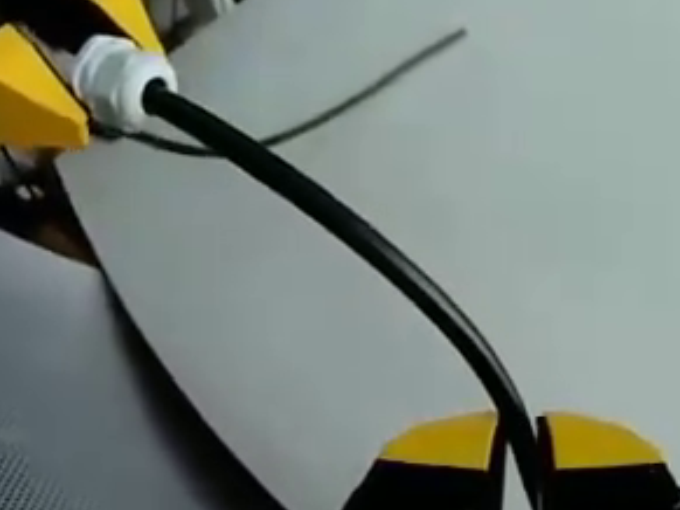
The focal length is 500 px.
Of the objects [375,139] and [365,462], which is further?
[375,139]

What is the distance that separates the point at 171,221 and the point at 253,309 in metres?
0.130

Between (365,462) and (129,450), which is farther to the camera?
(129,450)

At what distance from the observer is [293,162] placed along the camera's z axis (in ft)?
1.221

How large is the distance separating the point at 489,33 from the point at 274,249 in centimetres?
26.3

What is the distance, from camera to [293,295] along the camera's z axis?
29.9cm

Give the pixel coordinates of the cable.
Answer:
(342, 235)

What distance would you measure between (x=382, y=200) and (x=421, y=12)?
9.84 inches

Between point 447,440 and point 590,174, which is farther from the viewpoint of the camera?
point 590,174

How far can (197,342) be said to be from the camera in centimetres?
30.5

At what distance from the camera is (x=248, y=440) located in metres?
0.254

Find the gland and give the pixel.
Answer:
[118, 87]

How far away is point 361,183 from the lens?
1.090 ft

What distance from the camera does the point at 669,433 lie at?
17.3 centimetres

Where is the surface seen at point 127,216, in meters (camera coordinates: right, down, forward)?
(-0.193, -0.026, 0.414)

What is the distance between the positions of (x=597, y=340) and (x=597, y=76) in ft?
0.709

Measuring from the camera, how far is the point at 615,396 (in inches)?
7.62

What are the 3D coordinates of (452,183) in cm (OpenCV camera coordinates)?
(7.0, -4.5, 30.3)

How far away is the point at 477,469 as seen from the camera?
0.264 feet
